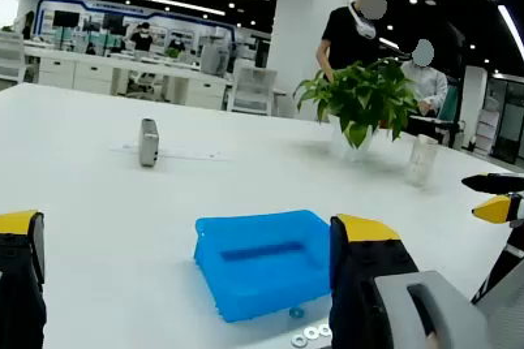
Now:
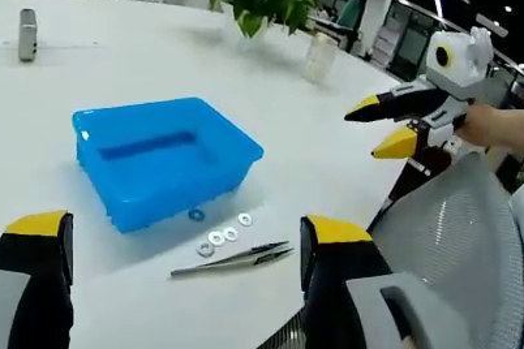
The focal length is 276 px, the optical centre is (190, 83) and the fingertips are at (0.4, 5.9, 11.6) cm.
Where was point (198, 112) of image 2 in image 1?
[308, 224]
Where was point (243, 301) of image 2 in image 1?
out of view
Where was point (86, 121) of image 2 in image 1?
[209, 227]
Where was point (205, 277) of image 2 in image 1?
out of view
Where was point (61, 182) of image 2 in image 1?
[177, 277]
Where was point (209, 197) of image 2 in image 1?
[310, 297]
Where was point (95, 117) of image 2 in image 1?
[217, 225]
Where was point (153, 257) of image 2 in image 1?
[251, 343]
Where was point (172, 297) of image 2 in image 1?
out of view
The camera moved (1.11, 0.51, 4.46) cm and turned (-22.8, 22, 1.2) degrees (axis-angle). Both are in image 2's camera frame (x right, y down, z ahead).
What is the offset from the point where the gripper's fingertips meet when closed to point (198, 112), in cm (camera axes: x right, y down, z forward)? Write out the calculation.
Same point in image 1: (308, 224)
Lens distortion: too large to triangulate
Depth by eye ≈ 34.6 cm
Right of the camera = (x - centre x) · depth / focal length = (198 - 190) · 34.6 / 276 = 1.0 cm
Down from the camera = (y - centre y) · depth / focal length = (112 - 83) · 34.6 / 276 = 3.6 cm
From the fingertips = (right, down, depth) - fingertips = (1.0, 3.6, 34.6) - (0.4, 5.9, 11.6) = (0.6, -2.3, 23.0) cm
Would the fingertips close on that exact spot? no
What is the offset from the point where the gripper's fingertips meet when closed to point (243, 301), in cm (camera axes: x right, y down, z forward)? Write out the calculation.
Same point in image 1: out of view, so can't triangulate
Depth by eye ≈ 16.6 cm
Right of the camera ≈ 4.1 cm
Down from the camera ≈ 17.3 cm
From the fingertips = (right, down, depth) - fingertips = (4.1, 17.3, 16.6) - (0.4, 5.9, 11.6) = (3.7, 11.4, 5.0) cm
Would the fingertips close on that exact spot? no
